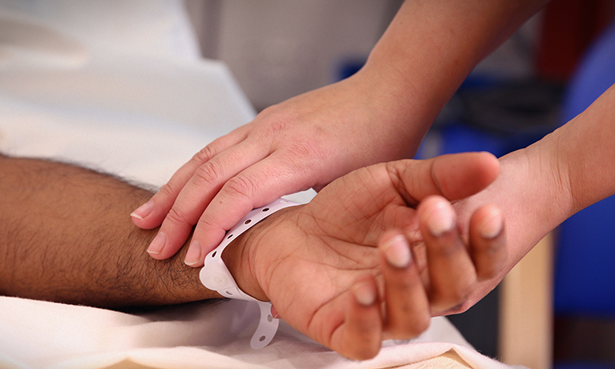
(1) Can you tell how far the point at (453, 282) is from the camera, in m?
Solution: It's about 0.321m away.
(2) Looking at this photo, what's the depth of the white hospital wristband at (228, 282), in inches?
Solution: It's roughly 15.8in from the lens.
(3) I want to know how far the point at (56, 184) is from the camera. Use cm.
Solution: That's 48.1cm.
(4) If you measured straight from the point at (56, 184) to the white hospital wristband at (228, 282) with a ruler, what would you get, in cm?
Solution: I'd say 16.2cm.
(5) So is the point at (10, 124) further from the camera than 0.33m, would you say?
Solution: Yes
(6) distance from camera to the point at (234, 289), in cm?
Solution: I'd say 40.5cm.
